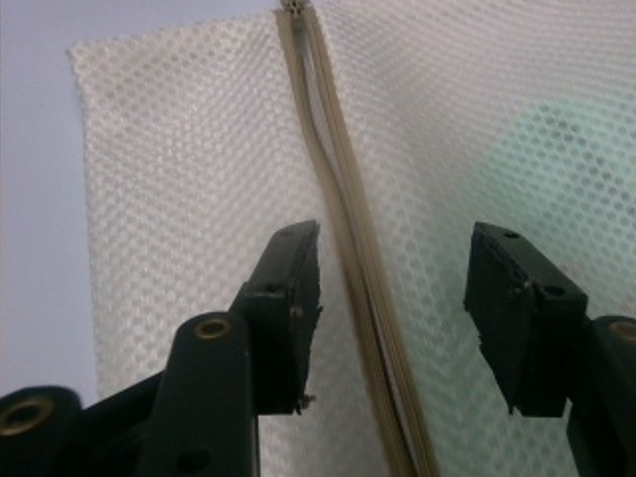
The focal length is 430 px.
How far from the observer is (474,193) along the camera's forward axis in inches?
5.54

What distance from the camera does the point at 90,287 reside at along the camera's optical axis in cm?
14.2

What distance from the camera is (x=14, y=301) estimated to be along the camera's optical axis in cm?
14.2

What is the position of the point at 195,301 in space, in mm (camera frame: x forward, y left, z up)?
(133, 36, -19)

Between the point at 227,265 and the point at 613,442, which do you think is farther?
the point at 227,265

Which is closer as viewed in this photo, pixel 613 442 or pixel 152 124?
pixel 613 442

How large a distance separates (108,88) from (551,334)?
15.7 centimetres

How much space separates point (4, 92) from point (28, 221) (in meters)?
0.052

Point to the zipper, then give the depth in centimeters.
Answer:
(352, 259), 13.6 centimeters

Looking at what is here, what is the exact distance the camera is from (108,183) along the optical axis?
0.149m

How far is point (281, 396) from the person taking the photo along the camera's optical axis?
0.261 ft

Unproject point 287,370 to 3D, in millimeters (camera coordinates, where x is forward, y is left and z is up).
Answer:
(78, 5, -24)

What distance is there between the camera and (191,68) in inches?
6.22

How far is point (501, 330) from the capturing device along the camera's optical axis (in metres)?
0.081

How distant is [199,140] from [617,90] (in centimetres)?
14.7

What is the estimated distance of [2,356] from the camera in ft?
0.452

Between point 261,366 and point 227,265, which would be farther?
point 227,265

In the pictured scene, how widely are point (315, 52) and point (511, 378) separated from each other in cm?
12.8
